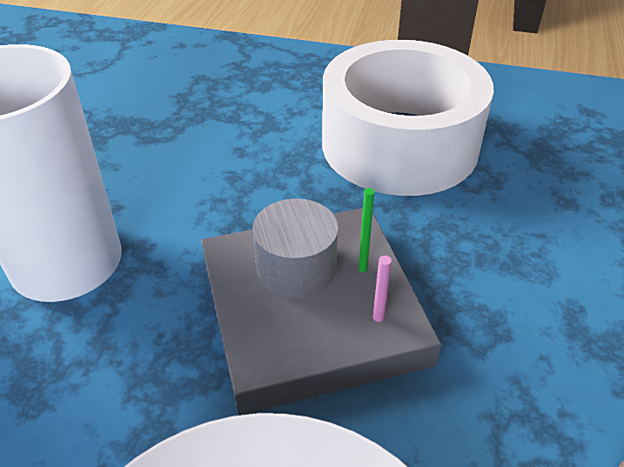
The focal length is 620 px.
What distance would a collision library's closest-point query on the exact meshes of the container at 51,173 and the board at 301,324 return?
About 4.6 cm.

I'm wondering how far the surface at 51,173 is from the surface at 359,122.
About 16.5 cm.

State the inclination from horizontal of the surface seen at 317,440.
About 80 degrees.

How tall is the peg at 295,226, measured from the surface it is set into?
About 2.8 cm.

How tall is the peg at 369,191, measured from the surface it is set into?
About 5.0 cm.

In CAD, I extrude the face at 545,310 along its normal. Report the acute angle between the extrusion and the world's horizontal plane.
About 90 degrees.

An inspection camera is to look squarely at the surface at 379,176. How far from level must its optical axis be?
About 0 degrees.

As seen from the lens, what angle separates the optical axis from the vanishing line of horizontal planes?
About 45 degrees.

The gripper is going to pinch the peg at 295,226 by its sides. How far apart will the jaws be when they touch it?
About 4.0 cm.

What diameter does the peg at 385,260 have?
About 0.5 cm.

